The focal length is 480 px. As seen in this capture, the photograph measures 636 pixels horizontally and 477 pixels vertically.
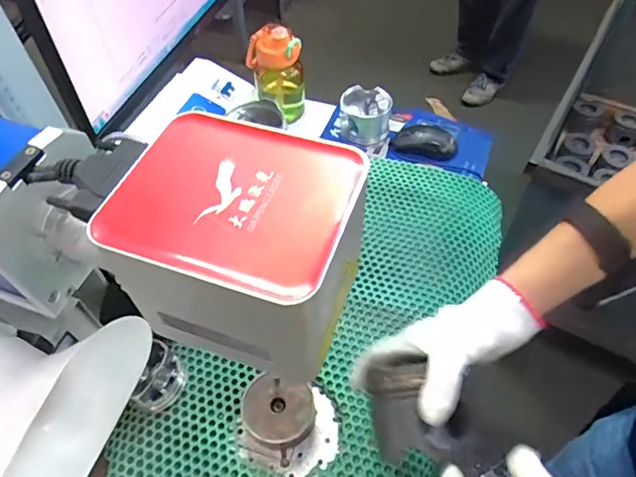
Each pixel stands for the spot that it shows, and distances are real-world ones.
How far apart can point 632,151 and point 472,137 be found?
86.7 cm

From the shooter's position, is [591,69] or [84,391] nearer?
[84,391]

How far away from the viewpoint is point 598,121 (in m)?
1.576

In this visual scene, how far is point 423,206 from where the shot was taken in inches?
30.20

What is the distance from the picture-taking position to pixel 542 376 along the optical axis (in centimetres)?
132.9

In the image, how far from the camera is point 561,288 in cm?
42.7

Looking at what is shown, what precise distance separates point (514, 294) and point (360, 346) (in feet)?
0.847

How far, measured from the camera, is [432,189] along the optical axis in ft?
2.602

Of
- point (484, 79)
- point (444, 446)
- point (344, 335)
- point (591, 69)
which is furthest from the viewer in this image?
point (484, 79)

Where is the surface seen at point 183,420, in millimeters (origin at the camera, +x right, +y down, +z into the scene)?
(-159, 216, 565)

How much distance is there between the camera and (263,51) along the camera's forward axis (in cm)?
81.9

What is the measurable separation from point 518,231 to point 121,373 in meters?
0.857

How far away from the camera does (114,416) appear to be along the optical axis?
0.425 metres

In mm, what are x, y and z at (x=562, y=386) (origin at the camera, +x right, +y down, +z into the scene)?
(679, 412, 1324)

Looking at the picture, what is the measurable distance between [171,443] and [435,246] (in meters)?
0.446

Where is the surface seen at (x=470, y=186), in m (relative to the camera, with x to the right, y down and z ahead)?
(0.256, -0.087, 0.804)

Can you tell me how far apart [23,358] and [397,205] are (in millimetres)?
553

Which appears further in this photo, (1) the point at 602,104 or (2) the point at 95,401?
(1) the point at 602,104

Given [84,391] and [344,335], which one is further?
[344,335]

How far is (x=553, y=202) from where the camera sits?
0.959 m

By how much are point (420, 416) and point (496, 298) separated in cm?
11.8

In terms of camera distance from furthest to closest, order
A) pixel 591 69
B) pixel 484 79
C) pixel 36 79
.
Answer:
pixel 484 79
pixel 591 69
pixel 36 79

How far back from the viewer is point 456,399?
377 mm
